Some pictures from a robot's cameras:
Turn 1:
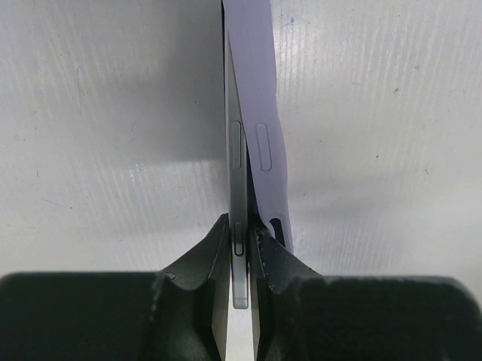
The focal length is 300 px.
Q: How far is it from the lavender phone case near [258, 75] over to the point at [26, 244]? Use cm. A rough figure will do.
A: ~19 centimetres
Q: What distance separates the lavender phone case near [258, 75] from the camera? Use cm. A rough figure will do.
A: ~10 centimetres
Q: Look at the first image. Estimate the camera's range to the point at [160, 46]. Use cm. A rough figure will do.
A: ~15 centimetres
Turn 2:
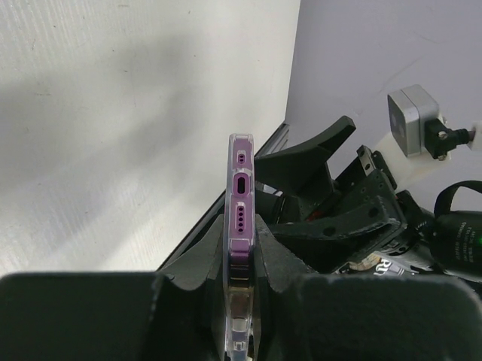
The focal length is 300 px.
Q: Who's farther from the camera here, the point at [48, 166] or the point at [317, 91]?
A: the point at [317, 91]
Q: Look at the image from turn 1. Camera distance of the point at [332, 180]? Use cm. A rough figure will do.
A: ~19 centimetres
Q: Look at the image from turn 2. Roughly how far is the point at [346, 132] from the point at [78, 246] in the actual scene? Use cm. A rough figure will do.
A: ~25 centimetres
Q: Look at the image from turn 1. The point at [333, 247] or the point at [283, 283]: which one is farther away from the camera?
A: the point at [333, 247]
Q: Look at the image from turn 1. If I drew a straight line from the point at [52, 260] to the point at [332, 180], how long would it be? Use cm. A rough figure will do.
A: ~20 centimetres
